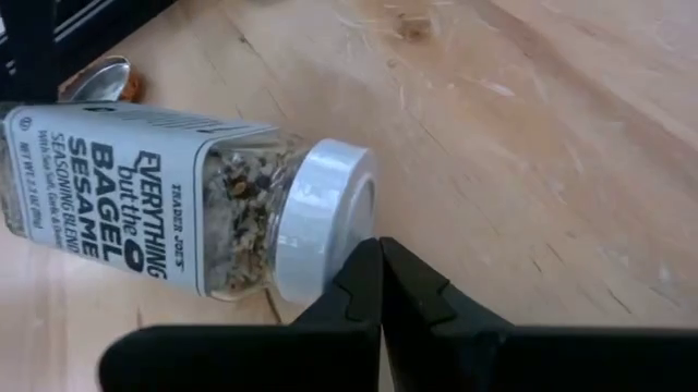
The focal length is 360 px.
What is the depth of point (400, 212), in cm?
11.6
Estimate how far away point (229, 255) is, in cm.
8.6
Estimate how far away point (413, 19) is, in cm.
15.2
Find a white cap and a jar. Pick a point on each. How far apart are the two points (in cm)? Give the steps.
White cap: at (325, 223), depth ~ 8.3 cm
Jar: at (221, 207), depth ~ 8.4 cm
Difference across the image ~ 2.5 cm
Depth difference = 8.4 - 8.3 = 0.1 cm
Total distance = sqrt(difference across the image**2 + depth difference**2) = sqrt(2.5**2 + 0.1**2) = 2.5 cm
